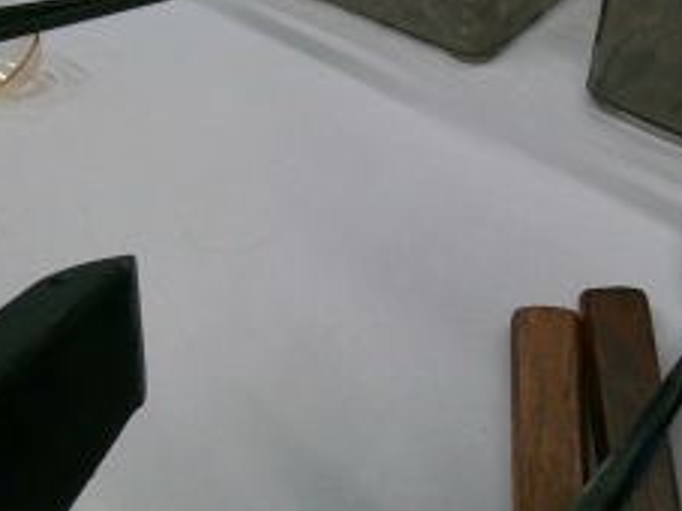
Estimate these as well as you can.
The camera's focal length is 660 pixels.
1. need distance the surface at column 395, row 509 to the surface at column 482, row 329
49 mm.
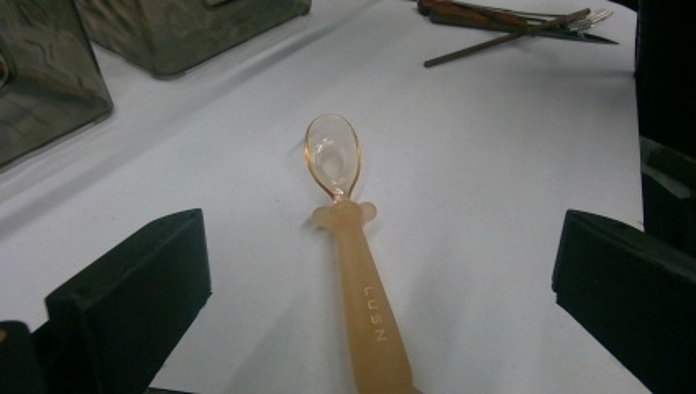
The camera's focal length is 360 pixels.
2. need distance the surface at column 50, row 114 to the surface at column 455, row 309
190 mm.
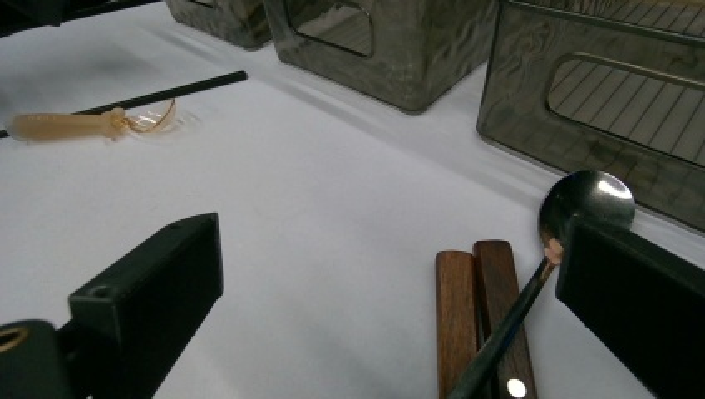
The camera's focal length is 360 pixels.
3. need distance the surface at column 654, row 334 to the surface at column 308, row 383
109 mm.
